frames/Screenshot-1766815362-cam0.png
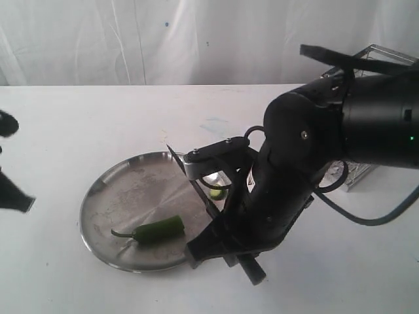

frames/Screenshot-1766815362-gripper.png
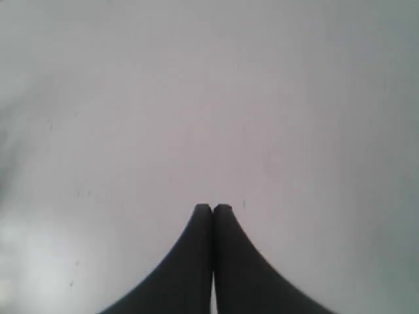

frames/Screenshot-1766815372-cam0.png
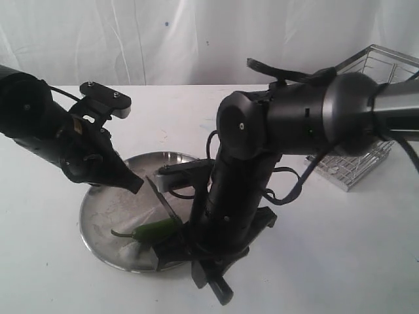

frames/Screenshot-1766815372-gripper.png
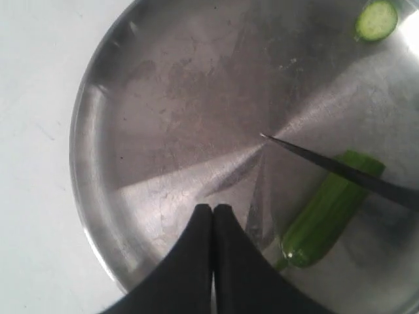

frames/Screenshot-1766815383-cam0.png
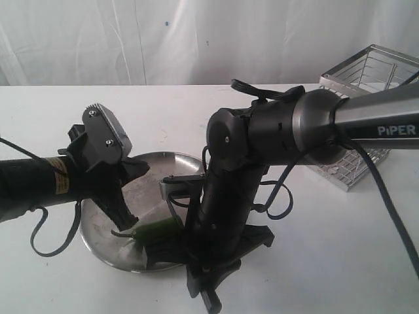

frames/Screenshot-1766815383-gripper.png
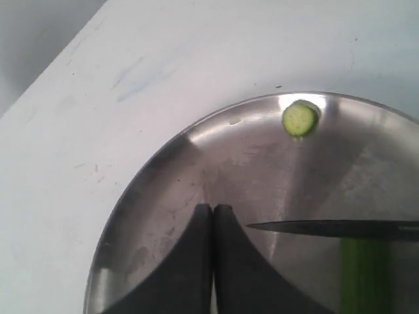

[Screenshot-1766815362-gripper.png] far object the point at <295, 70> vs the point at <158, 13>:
the point at <158, 13>
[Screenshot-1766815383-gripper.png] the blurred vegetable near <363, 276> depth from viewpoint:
171mm
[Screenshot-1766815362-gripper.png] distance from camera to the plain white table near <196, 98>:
282mm
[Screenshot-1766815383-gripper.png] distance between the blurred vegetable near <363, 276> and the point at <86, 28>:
483mm
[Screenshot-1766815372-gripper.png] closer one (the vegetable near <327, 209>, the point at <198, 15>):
the vegetable near <327, 209>
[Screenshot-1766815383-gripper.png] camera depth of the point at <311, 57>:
278mm
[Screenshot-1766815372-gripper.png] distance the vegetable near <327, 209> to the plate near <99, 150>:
157mm
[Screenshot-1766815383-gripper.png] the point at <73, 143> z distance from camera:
352mm
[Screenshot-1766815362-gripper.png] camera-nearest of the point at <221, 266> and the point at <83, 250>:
the point at <221, 266>
